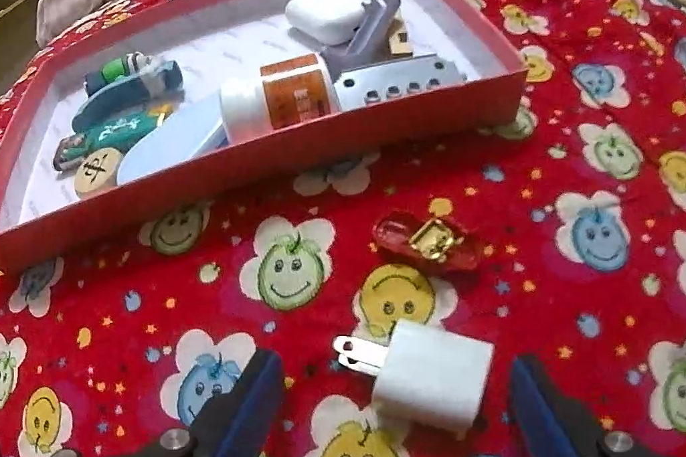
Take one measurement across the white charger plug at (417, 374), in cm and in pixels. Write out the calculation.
True size ≈ 4.1 cm
Edges: (338, 352), (483, 393)
Apparent size = √((483 − 338)² + (393 − 352)²) = 151 px
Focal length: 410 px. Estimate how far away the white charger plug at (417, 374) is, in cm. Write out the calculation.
Depth = focal length × true size ÷ apparent size = 410 × 4.1 ÷ 151 = 11.1 cm
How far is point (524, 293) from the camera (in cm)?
14.3
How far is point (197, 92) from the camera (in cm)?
20.2
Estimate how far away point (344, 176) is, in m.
0.17
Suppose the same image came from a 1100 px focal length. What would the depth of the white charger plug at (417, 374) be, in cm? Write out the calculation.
Depth = focal length × true size ÷ apparent size = 1100 × 4.1 ÷ 151 = 29.9 cm
